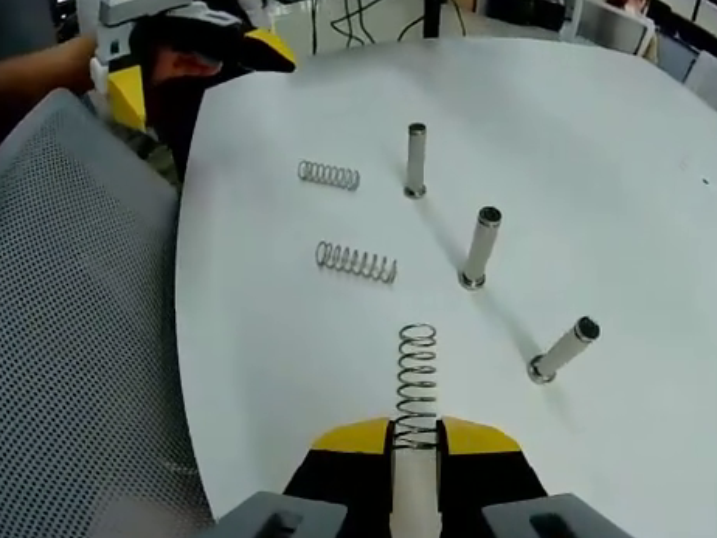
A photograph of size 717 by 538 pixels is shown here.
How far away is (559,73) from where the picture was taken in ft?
1.330

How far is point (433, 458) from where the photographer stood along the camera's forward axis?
0.465 ft

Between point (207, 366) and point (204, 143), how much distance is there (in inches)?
10.86

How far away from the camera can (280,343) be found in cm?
18.9

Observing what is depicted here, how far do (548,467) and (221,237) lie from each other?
0.270 meters

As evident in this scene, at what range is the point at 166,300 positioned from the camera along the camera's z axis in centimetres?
23.5

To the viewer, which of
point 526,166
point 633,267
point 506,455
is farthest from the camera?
point 526,166

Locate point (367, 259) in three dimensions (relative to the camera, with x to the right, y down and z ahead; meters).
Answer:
(0.006, -0.006, 0.215)

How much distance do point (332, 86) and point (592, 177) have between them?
0.330m

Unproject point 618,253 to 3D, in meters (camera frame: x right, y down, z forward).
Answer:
(0.199, -0.014, 0.195)

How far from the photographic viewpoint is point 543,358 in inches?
5.72

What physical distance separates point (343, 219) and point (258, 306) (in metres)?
0.088

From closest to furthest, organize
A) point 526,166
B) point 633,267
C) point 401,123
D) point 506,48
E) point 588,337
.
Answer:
point 588,337 < point 633,267 < point 526,166 < point 401,123 < point 506,48

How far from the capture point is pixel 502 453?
0.073 m

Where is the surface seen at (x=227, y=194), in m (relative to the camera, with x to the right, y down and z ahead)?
(-0.120, -0.067, 0.276)

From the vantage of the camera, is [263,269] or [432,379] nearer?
[432,379]

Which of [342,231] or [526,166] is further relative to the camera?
[526,166]

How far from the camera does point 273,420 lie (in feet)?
0.534

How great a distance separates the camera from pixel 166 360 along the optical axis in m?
0.209

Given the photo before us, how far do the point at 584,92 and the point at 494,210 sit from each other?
42.5 centimetres

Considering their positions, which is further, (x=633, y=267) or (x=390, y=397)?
(x=633, y=267)

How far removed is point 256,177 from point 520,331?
250mm

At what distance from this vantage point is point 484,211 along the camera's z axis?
0.499 ft
